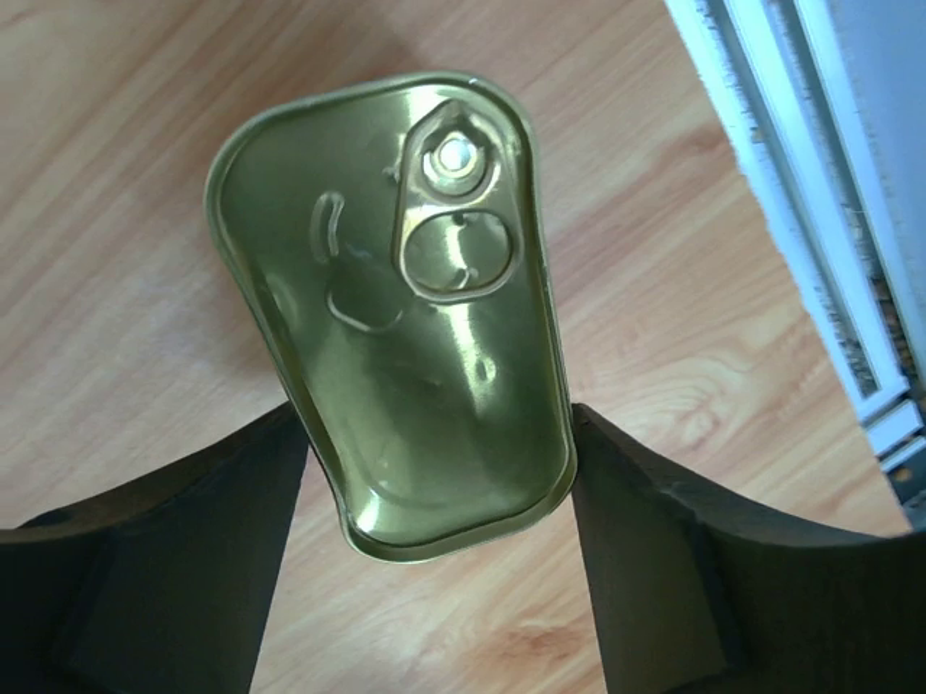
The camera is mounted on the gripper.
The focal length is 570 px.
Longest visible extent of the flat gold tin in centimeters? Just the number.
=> 9.2
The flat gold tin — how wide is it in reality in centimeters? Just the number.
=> 5.2
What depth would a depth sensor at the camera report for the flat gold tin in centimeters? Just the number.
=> 10.1
